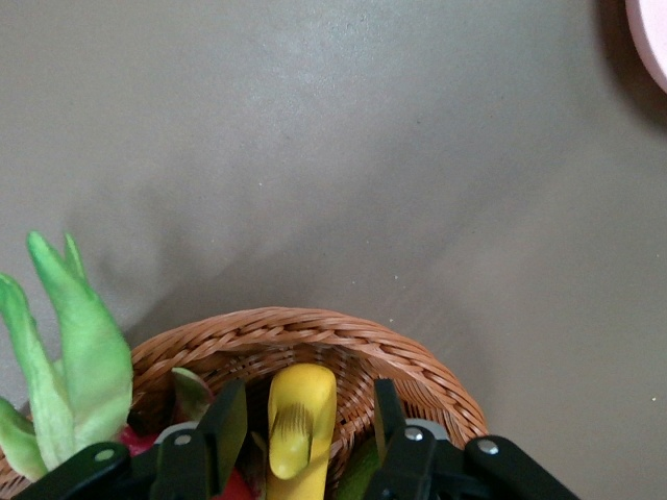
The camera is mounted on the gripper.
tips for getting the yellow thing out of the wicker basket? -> Grip its sides gently, lift straight up clear of the rim
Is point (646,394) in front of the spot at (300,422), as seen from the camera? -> No
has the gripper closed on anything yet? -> The jaws are open on either side of a yellow object in the basket, and it doesn't look gripped yet.
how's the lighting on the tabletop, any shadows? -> Moderate and a bit dim, with soft shadows on the grey surface around the basket.
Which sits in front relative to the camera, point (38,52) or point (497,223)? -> point (38,52)
